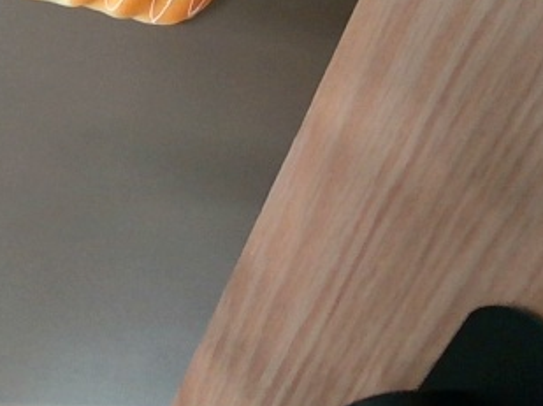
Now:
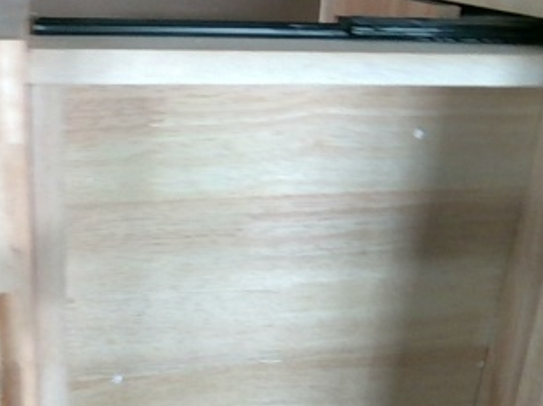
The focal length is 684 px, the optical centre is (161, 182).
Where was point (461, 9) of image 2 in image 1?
out of view
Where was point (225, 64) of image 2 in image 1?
out of view
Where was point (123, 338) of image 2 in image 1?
out of view
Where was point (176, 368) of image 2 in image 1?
out of view
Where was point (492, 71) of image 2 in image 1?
out of view
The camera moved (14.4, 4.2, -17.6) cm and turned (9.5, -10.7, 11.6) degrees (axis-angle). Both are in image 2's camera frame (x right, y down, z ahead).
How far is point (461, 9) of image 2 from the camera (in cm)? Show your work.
In image 1: out of view, so can't triangulate
Depth by eye ~ 36.8 cm
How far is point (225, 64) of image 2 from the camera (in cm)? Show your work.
In image 1: out of view, so can't triangulate
Depth by eye ~ 25.8 cm
